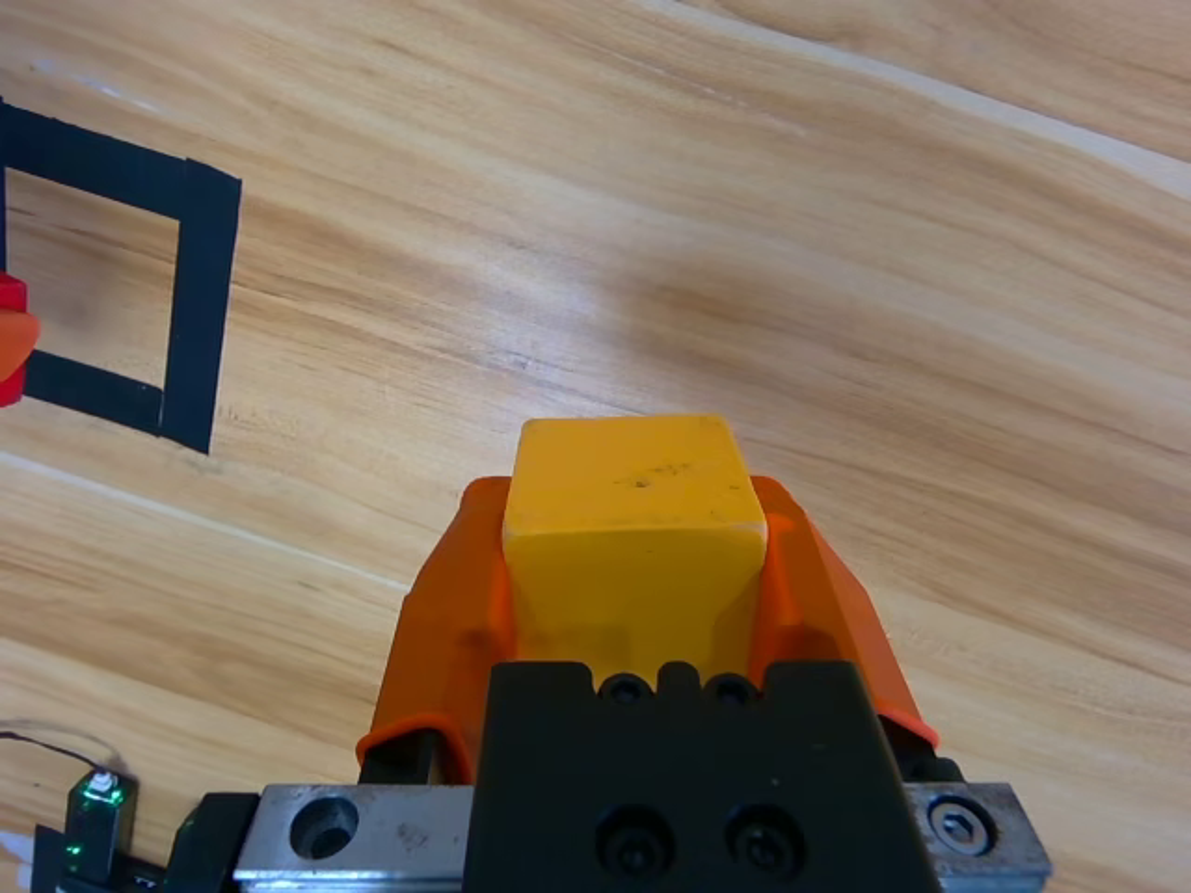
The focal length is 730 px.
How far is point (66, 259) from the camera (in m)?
0.254
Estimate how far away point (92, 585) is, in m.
0.303
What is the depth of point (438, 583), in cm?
11.2
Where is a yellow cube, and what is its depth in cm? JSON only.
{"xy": [635, 519], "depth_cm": 11.6}
